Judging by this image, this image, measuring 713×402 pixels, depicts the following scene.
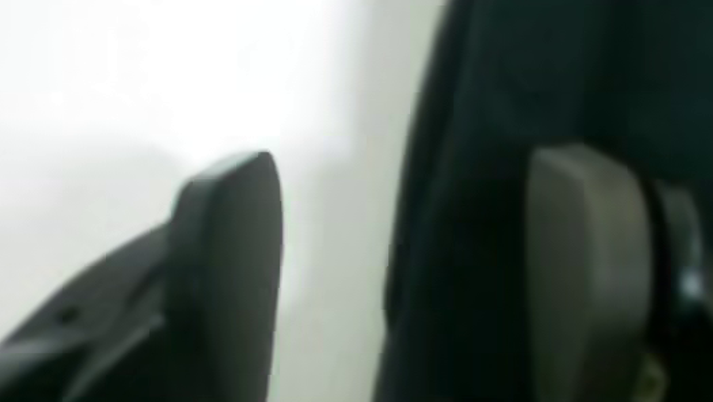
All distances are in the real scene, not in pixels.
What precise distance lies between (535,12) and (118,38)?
8.0cm

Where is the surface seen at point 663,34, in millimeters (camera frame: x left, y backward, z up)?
(-53, -124, 29)

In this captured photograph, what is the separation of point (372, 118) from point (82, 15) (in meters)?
0.060

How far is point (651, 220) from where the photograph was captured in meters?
0.084

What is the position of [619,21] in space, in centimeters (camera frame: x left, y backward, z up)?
(-4.5, -12.4, 3.1)

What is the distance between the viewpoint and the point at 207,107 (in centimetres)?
14.7

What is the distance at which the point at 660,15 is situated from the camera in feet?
0.409

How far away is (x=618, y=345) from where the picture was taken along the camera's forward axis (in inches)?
3.21

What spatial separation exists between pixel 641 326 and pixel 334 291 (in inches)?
2.78

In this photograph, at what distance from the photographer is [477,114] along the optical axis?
0.119 meters

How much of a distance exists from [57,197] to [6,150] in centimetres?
1.4

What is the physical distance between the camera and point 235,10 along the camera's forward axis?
149mm

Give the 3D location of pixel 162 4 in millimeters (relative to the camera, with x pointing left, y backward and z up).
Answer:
(37, -150, 38)

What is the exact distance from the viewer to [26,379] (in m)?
0.071

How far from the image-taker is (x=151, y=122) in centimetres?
14.7

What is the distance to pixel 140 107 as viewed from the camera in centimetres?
14.8
